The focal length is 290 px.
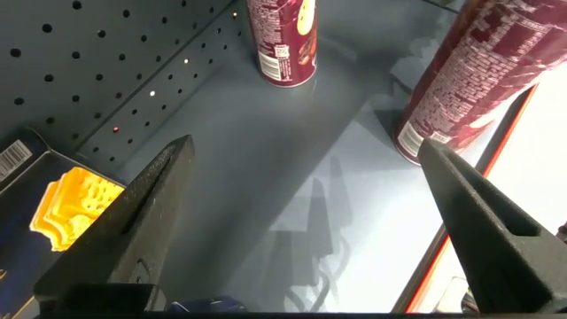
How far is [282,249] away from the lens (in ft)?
0.819

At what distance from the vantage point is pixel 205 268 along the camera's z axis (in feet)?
0.819

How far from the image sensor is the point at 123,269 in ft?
0.227

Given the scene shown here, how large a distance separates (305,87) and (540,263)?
27.6cm

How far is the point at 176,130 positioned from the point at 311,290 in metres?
0.207

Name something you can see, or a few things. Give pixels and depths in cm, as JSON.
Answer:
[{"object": "back can", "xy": [283, 40], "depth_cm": 25.7}]

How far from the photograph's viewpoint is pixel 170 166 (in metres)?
0.101

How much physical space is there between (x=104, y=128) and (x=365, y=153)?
0.245 m

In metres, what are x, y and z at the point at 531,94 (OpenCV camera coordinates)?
(0.259, -0.073, 0.298)

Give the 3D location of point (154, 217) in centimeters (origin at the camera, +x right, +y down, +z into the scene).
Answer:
(-3.9, 1.6, 8.7)

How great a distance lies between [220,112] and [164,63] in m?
0.072

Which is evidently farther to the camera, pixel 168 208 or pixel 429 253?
pixel 429 253

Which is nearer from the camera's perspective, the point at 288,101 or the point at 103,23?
the point at 103,23

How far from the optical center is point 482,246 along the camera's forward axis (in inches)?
3.31

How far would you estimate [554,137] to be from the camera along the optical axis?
28.6 cm

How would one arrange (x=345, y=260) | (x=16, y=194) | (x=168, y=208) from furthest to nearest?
(x=345, y=260) > (x=16, y=194) > (x=168, y=208)

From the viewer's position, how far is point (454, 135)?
0.708ft

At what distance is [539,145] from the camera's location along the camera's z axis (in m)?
0.283
